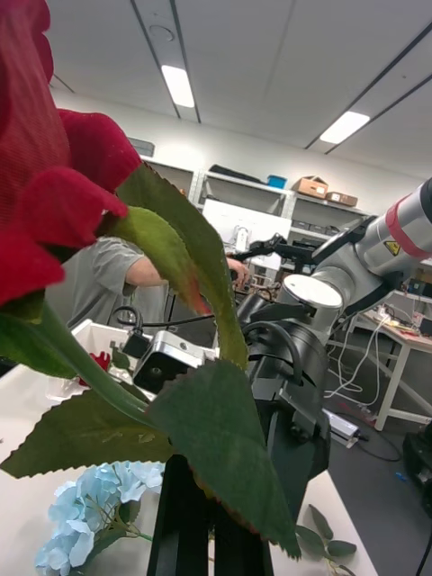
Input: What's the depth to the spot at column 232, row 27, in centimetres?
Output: 304.7
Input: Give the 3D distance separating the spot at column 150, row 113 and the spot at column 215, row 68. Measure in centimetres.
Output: 200.8
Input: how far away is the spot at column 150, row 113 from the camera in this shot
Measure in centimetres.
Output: 549.6
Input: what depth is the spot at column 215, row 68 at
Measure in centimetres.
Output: 379.5
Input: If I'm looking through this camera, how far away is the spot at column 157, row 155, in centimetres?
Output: 555.0
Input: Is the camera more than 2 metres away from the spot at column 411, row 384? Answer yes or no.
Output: Yes.
